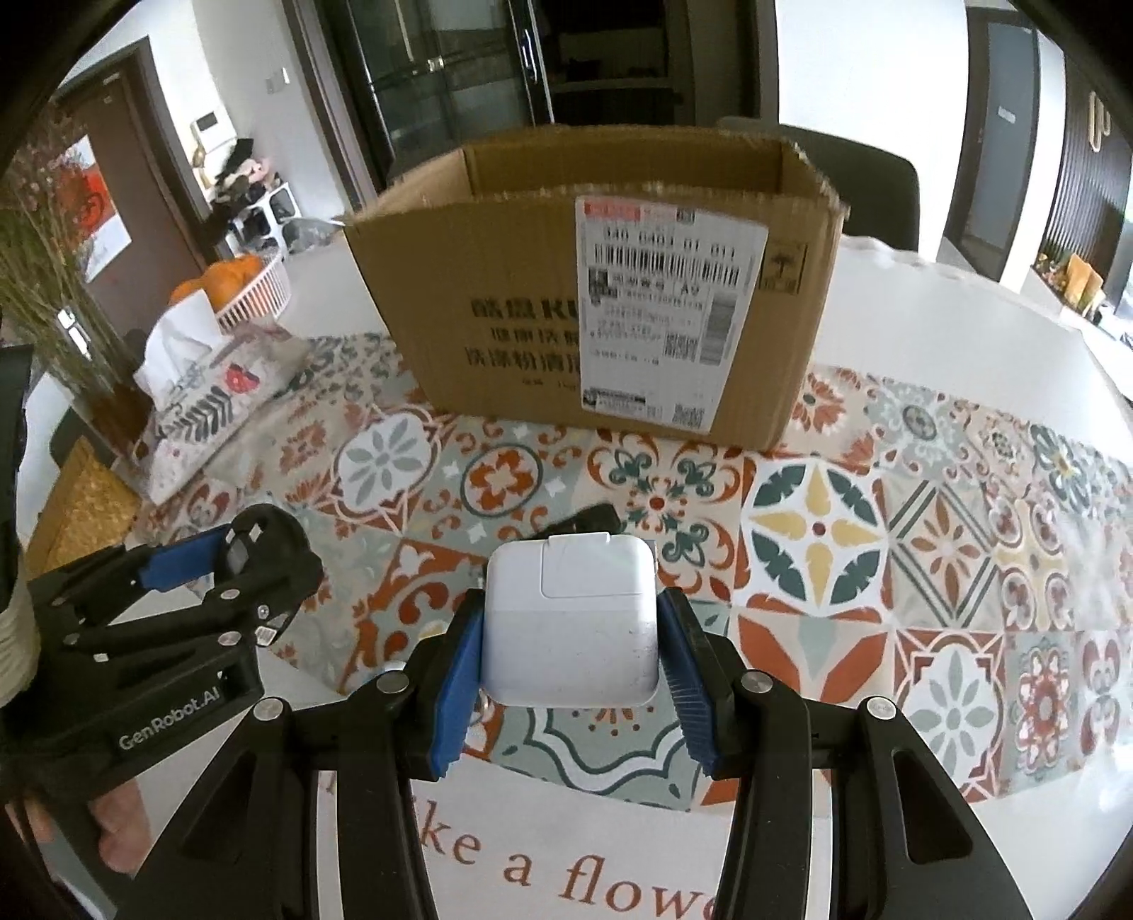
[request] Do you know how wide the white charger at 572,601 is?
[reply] Around 3.9cm across.
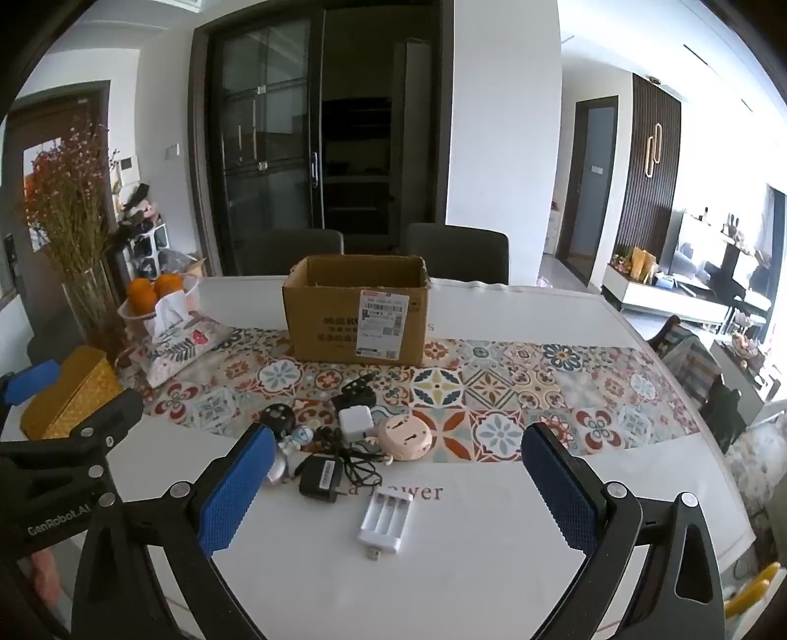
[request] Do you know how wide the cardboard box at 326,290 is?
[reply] Around 23.2cm across.
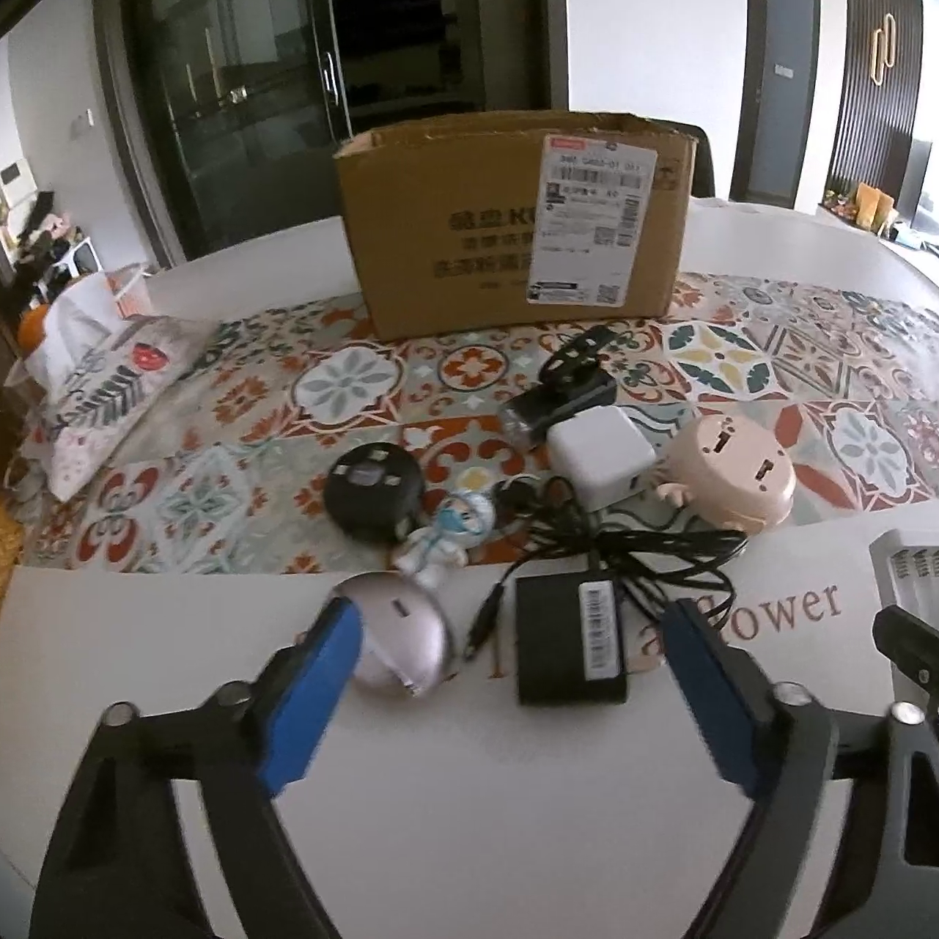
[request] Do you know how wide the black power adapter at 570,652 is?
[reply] Around 3.9cm across.
